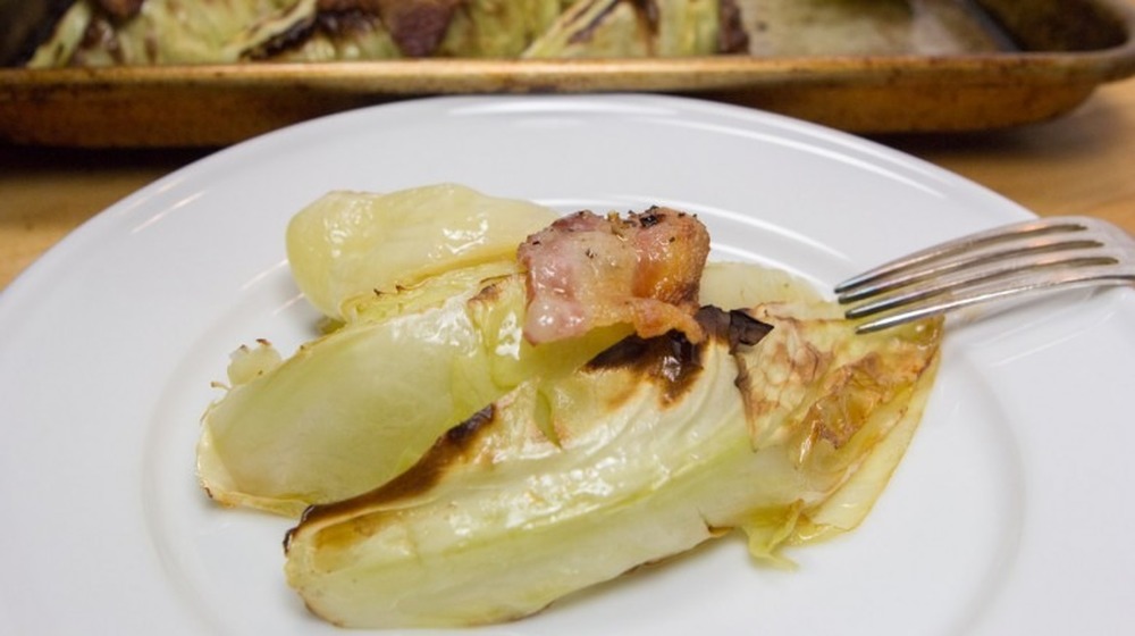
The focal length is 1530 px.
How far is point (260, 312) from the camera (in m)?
0.325
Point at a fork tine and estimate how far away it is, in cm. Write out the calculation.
Location: (976, 275)
Endpoints: (842, 302), (1119, 252)
Span in the image = √((1119 − 842)² + (302 − 252)²) = 281 px
Actual span ≈ 5.9 cm
Distance = focal length × actual span ÷ span in the image = 1530 × 5.9 ÷ 281 = 32.1 cm
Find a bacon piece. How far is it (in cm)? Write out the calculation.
Location: (615, 275)
Endpoints: (529, 286), (704, 261)
Span in the image = √((704 − 529)² + (286 − 261)²) = 177 px
Actual span ≈ 3.2 cm
Distance = focal length × actual span ÷ span in the image = 1530 × 3.2 ÷ 177 = 27.7 cm
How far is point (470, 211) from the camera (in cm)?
31.2
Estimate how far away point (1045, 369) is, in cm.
30.5
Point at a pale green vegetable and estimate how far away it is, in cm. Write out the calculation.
Location: (622, 475)
Endpoints: (291, 584), (931, 370)
Span in the image = √((931 − 291)² + (584 − 370)²) = 675 px
Actual span ≈ 11.7 cm
Distance = focal length × actual span ÷ span in the image = 1530 × 11.7 ÷ 675 = 26.5 cm
